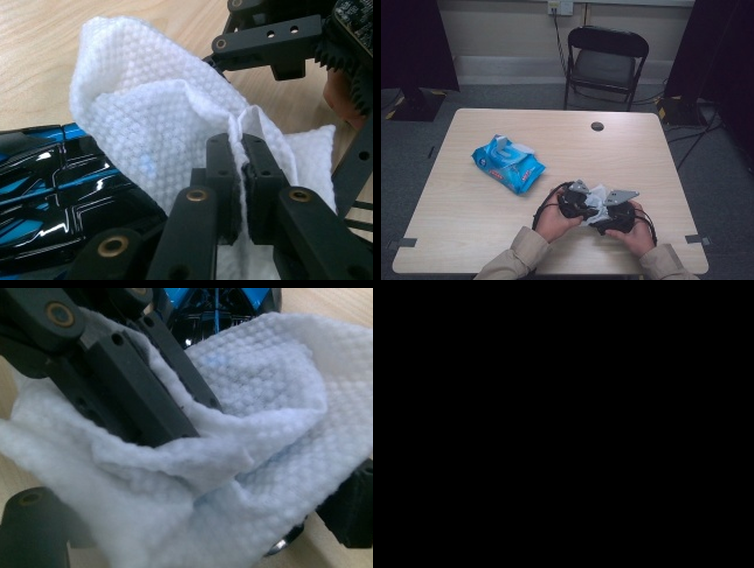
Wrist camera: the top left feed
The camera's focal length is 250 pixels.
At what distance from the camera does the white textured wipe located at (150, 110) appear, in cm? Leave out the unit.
9.1
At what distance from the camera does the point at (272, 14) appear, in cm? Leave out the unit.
11.9
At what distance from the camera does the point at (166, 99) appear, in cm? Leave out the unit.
9.3
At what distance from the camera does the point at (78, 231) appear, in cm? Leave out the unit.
8.2
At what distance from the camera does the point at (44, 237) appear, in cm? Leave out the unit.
8.1
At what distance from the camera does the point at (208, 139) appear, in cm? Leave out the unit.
8.8
